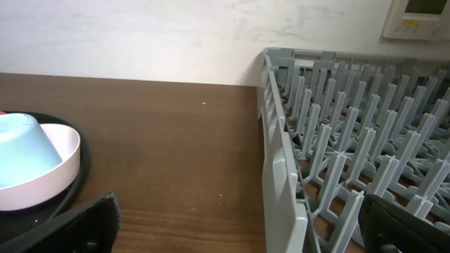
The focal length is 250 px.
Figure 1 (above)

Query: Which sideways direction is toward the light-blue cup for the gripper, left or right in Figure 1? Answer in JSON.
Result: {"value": "left"}
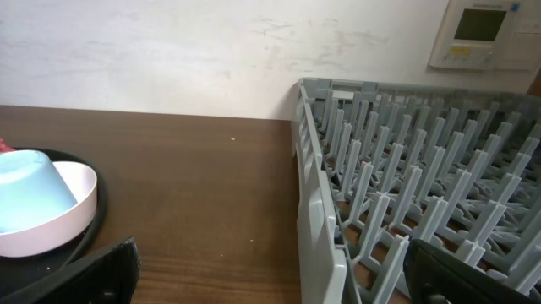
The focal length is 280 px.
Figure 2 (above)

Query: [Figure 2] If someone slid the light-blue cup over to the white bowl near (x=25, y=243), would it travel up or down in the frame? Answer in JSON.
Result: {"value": "down"}
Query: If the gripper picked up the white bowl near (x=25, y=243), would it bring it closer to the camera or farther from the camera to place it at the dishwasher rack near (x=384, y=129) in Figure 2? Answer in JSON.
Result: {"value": "farther"}
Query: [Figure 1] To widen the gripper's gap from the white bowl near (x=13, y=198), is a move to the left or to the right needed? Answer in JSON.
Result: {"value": "right"}
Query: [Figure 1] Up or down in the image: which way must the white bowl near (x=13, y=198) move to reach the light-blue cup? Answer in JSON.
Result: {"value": "up"}
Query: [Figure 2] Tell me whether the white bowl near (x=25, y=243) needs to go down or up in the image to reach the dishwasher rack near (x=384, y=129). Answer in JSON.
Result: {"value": "up"}
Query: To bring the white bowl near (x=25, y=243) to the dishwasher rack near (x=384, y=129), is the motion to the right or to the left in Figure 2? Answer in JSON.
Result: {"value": "right"}
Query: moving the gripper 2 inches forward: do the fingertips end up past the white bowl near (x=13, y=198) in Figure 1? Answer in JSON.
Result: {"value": false}
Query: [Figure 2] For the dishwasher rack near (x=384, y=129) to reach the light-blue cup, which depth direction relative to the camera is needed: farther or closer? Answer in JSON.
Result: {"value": "closer"}
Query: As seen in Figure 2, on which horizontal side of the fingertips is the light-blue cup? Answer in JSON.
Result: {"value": "left"}
